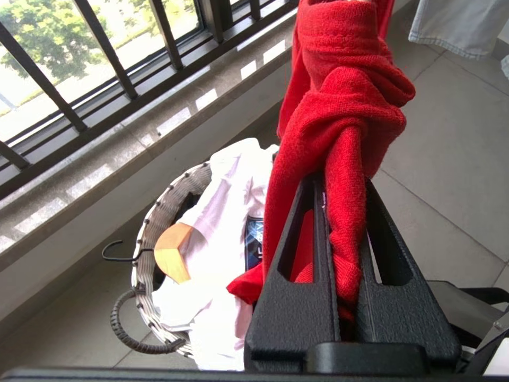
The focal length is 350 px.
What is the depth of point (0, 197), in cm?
67.1
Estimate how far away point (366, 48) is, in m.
0.098
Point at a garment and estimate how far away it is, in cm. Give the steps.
Location: (200, 311)
Opposite edges: (194, 357), (226, 148)
Apparent size = √((226 - 194)² + (357 - 148)²) = 211 px
True size ≈ 38.4 cm
Depth = focal length × true size / apparent size = 350 × 38.4 / 211 = 63.7 cm
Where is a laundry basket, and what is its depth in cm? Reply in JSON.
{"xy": [189, 184], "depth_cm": 70.5}
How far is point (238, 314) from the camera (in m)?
0.577
